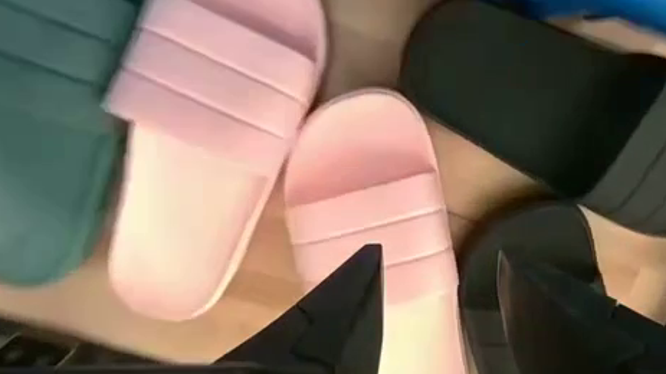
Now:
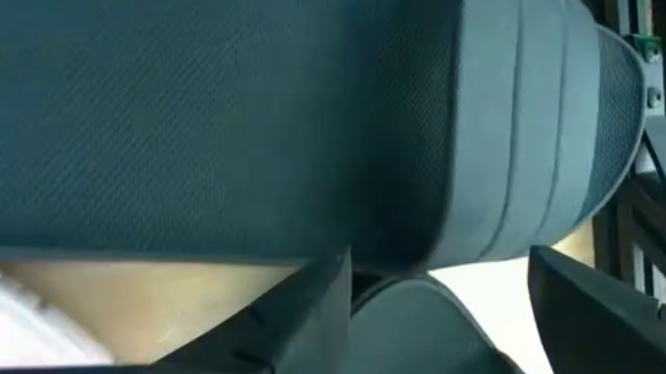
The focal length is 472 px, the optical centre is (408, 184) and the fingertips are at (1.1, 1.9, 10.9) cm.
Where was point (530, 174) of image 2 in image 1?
[652, 187]
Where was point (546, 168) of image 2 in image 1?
[664, 187]
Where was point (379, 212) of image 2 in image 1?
[569, 165]
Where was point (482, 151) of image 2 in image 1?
[629, 168]
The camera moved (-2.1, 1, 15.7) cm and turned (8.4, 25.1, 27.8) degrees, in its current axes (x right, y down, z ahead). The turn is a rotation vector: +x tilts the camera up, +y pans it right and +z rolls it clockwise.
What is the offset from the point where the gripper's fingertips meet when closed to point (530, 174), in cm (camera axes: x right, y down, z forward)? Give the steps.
In image 1: (652, 187)
Lens distortion: small
Corrected for the turn = (652, 187) rotated by (-8.4, -25.1, -27.8) degrees = (426, 195)
Parallax in x = 426 - 530 = -104 px
Pixels from centre = 426 - 408 = 18 px
Depth = (focal length · move right - pixels from centre · move ahead) / parallax = (472 · (-2.1) - 18 · 15.7) / (-104) = (-991.2 - 282.6) / (-104) = -1273.8 / (-104) = 12.2 cm
Right of the camera = (x - centre x) · depth / focal length = (530 - 408) · 12.2 / 472 = 3.2 cm
Down from the camera = (y - centre y) · depth / focal length = (174 - 184) · 12.2 / 472 = -0.3 cm
From the fingertips = (right, down, depth) - fingertips = (3.2, -0.3, 12.2) - (1.1, 1.9, 10.9) = (2.1, -2.2, 1.3) cm
If I closed now, would that point be between the fingertips? no
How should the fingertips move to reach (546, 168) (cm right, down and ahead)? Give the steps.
In image 1: (664, 187)
Lens distortion: small
Corrected for the turn = (664, 187) rotated by (-8.4, -25.1, -27.8) degrees = (434, 191)
Parallax in x = 434 - 546 = -112 px
Pixels from centre = 434 - 408 = 26 px
Depth = (focal length · move right - pixels from centre · move ahead) / parallax = (472 · (-2.1) - 26 · 15.7) / (-112) = (-991.2 - 408.2) / (-112) = -1399.4 / (-112) = 12.5 cm
Right of the camera = (x - centre x) · depth / focal length = (546 - 408) · 12.5 / 472 = 3.7 cm
Down from the camera = (y - centre y) · depth / focal length = (168 - 184) · 12.5 / 472 = -0.4 cm
From the fingertips = (right, down, depth) - fingertips = (3.7, -0.4, 12.5) - (1.1, 1.9, 10.9) = (2.6, -2.3, 1.6) cm
If I closed now, would that point be between the fingertips? no
